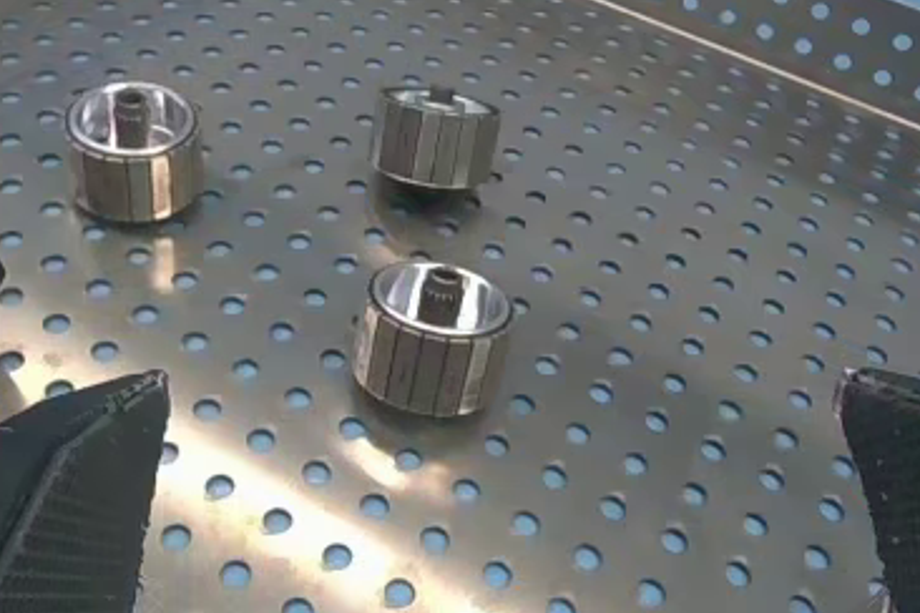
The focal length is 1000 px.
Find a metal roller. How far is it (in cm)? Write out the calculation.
Position in the image: (436, 325)
Edge pixels: (417, 413), (446, 265)
Size in the image = √((446 − 417)² + (413 − 265)²) = 151 px
Real size ≈ 3.9 cm
Distance = focal length × real size ÷ size in the image = 1000 × 3.9 ÷ 151 = 25.8 cm
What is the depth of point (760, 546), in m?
0.25
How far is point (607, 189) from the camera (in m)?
0.34
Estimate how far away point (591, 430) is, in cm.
26.6
